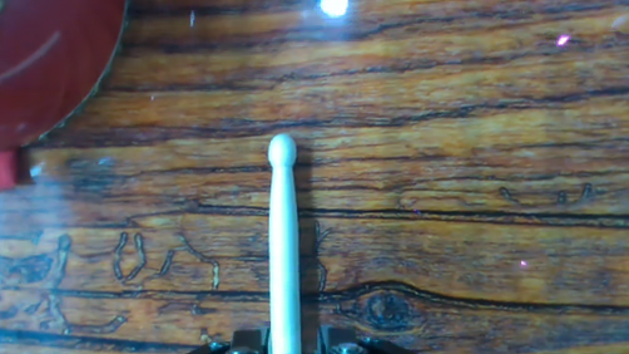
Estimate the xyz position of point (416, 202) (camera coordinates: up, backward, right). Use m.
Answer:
(-0.013, -0.292, 0.053)

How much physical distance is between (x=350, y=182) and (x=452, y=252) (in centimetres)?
6.3

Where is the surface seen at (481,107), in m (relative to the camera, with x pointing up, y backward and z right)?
(0.036, -0.292, 0.086)

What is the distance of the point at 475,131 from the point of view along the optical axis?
0.956 feet

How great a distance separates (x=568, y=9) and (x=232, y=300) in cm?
22.8

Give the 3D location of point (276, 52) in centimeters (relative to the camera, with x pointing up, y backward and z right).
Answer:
(6.7, -30.5, -2.1)

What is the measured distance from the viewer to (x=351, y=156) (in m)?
0.298

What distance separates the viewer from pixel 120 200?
0.310 meters

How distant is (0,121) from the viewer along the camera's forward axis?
252 millimetres

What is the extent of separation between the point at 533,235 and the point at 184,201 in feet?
0.595

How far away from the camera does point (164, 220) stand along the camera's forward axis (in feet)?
1.005

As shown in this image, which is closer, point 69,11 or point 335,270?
point 69,11

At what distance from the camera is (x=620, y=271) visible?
0.916 feet

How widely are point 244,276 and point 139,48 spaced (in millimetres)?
139

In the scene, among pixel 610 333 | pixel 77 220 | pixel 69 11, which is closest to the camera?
pixel 69 11

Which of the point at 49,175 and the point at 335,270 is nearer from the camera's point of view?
the point at 335,270

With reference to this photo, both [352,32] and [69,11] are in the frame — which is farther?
[352,32]

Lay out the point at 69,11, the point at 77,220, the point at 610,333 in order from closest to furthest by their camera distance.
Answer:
1. the point at 69,11
2. the point at 610,333
3. the point at 77,220

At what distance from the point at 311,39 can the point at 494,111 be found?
0.102 m

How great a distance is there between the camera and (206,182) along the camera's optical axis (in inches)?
12.02

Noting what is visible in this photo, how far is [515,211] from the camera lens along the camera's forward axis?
0.286 metres

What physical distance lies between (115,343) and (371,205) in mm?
156

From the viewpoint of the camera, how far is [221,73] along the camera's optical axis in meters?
0.308
